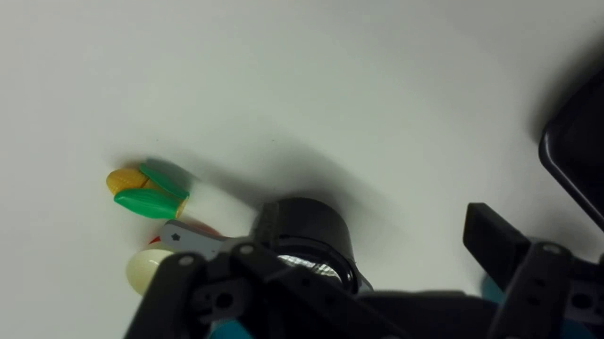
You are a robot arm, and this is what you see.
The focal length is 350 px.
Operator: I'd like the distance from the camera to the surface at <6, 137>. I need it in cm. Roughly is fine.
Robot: Depth: 34 centimeters.
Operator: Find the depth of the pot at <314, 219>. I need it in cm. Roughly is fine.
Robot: Roughly 32 centimeters.
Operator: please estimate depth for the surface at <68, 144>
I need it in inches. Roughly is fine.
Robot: Somewhere near 14 inches.
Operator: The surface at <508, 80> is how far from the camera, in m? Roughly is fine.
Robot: It's about 0.31 meters away.
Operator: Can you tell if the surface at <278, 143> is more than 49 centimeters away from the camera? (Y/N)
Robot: N
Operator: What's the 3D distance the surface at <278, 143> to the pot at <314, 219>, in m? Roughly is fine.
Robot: Looks like 0.08 meters.
